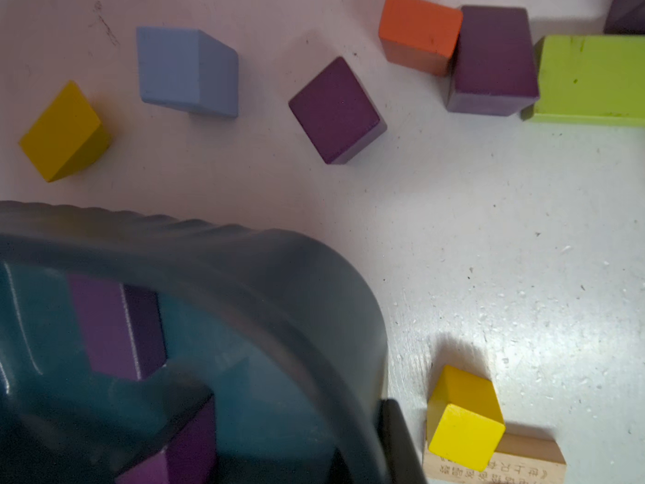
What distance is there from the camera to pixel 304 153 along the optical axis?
167 mm

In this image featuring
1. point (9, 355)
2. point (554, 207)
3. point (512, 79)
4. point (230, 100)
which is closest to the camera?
point (512, 79)

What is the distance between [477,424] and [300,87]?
17.8cm

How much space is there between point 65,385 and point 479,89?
241 millimetres

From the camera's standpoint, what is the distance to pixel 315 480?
144 millimetres

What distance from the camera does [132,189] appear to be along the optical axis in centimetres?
20.5

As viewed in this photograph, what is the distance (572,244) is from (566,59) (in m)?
0.078

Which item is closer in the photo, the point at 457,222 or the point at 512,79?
the point at 512,79

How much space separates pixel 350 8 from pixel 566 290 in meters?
0.167

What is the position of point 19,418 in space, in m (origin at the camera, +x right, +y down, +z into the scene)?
(-0.164, 0.091, 0.200)

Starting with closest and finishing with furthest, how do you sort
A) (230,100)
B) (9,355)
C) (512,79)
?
(512,79)
(230,100)
(9,355)

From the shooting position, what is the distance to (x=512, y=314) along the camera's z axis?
0.494 ft

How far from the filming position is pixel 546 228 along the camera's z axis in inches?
5.39

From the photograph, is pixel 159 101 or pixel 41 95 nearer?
pixel 159 101

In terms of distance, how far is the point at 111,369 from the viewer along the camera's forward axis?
14.8 cm

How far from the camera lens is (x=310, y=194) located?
0.562ft

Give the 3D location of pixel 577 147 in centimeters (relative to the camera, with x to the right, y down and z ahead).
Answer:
(11.7, -4.1, 12.6)

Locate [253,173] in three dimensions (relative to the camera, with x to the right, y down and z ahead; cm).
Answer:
(-3.6, -3.5, 17.9)

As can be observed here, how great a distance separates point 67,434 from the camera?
194 millimetres

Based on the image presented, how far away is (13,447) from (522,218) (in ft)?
0.939

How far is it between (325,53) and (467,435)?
187 mm

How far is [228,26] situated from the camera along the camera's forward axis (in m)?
0.166
